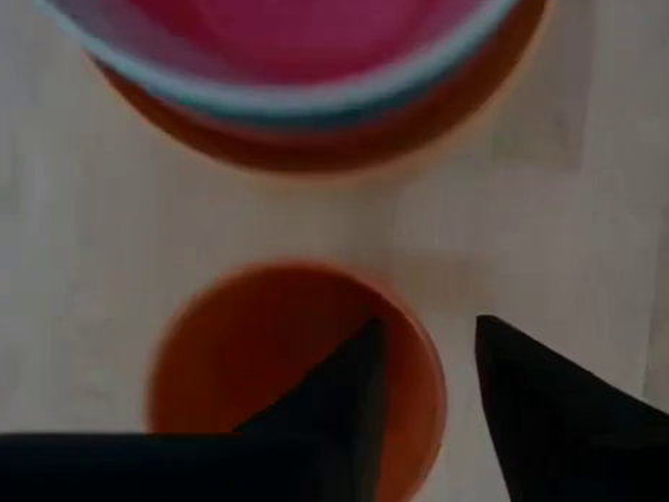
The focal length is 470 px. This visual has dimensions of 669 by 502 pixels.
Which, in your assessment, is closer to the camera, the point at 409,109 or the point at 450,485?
the point at 409,109

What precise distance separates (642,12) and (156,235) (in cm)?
25.6

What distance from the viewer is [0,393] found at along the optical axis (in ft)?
0.783

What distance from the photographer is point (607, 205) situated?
0.215 meters

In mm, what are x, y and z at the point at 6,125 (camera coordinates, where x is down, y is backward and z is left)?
(-58, -235, 151)

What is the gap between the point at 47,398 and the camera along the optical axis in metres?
0.237

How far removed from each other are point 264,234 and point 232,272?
0.92 inches

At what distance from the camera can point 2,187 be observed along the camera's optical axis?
0.773ft

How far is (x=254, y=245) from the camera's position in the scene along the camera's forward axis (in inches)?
8.97

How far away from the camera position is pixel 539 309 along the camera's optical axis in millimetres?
218

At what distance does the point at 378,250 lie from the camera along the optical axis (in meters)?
0.224

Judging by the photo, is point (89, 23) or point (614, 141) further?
point (614, 141)

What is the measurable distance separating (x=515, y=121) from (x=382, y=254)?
0.090 m

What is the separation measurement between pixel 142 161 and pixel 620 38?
235 mm

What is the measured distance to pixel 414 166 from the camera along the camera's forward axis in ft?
0.726

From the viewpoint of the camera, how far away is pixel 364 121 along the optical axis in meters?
0.126

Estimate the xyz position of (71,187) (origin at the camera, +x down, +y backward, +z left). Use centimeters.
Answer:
(-2.9, -23.3, 12.2)

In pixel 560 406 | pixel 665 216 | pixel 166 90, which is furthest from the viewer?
pixel 665 216

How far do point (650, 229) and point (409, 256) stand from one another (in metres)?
0.119

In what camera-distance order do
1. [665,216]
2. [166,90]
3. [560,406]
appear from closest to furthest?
1. [560,406]
2. [166,90]
3. [665,216]

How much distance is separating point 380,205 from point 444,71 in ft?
0.362

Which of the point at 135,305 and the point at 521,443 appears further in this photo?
the point at 135,305

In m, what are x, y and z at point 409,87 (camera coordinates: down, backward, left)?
(-0.040, -0.114, -0.019)
